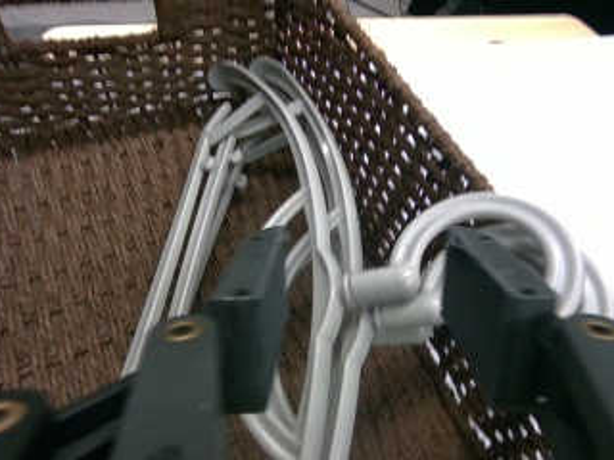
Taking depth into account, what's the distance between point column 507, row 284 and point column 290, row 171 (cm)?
Roughly 25.2cm in a straight line.
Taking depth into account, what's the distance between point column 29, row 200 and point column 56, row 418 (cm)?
Roughly 23.9cm in a straight line.
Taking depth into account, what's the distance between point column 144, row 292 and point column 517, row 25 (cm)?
Roughly 66.5cm in a straight line.
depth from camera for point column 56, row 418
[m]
Depth: 0.063m.
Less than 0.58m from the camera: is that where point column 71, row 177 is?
Yep.
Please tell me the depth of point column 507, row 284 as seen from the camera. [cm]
It's roughly 7.3cm from the lens.
